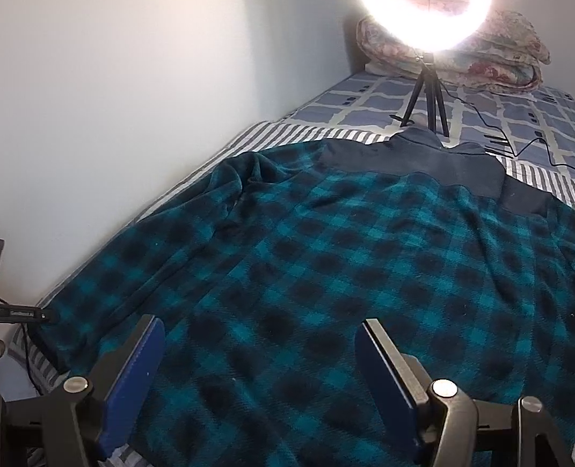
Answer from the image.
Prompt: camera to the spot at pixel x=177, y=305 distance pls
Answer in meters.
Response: about 0.367 m

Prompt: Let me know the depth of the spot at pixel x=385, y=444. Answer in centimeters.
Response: about 22.4 cm

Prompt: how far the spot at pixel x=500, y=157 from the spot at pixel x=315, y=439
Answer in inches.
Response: about 24.2 in

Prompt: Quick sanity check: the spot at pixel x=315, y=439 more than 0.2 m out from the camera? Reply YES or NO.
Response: YES

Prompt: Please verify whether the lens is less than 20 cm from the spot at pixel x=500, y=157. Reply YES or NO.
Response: NO

